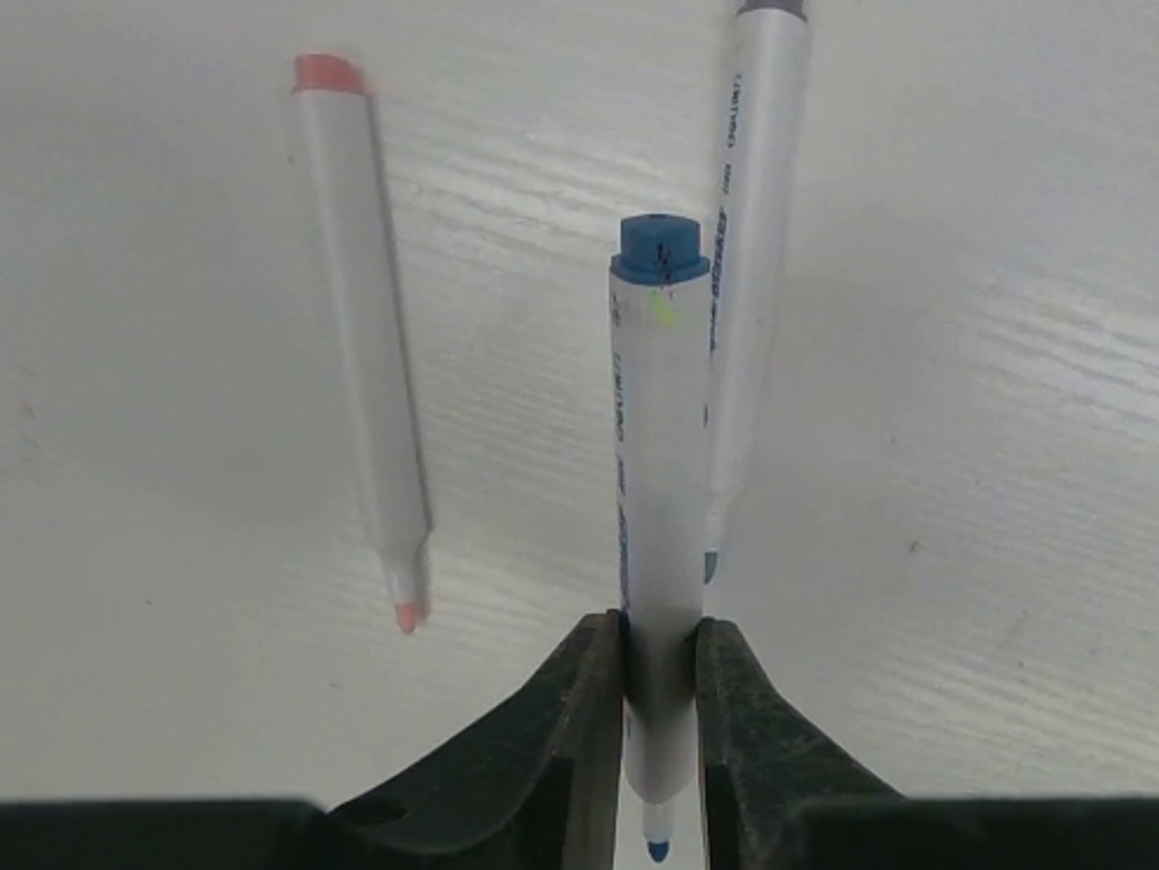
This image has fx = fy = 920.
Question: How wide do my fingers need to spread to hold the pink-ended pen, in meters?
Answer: 0.011 metres

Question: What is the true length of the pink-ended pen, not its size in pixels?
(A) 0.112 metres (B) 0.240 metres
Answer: (A)

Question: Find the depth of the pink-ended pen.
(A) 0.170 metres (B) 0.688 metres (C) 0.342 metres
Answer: (A)

